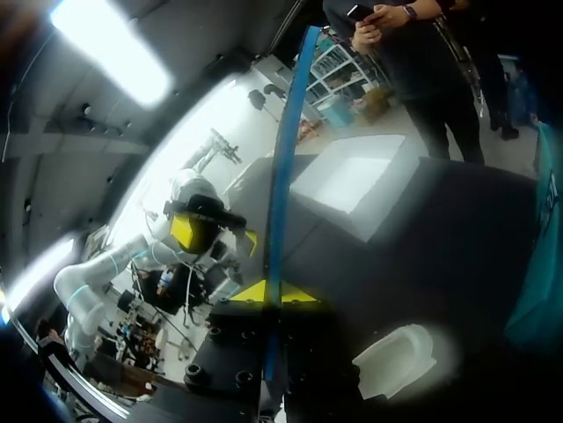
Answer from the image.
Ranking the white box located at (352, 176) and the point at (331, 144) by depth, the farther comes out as the point at (331, 144).
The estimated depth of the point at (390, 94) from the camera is 223 cm.
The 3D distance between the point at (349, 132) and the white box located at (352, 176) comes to 311 cm.
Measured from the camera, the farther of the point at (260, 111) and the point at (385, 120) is the point at (260, 111).
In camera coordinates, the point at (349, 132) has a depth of 299 cm.
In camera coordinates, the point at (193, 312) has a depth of 247 cm.
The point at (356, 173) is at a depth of 45 cm.
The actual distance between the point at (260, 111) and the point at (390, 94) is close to 308 cm.
